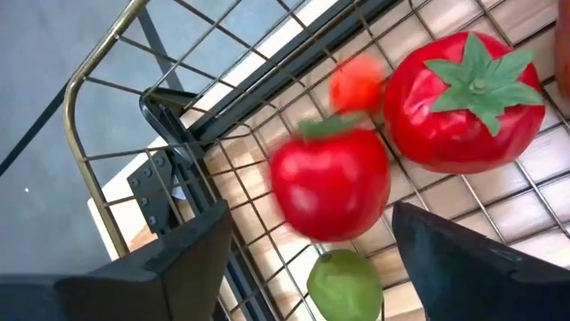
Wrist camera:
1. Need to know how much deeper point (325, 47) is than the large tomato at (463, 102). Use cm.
6.9 cm
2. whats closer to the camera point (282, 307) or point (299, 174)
point (299, 174)
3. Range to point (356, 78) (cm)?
17.1 cm
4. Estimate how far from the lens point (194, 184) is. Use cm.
24.8 cm
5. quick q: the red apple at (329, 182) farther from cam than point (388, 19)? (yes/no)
no
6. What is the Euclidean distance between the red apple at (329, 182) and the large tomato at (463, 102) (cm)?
6.9 cm
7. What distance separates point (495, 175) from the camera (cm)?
17.0 cm
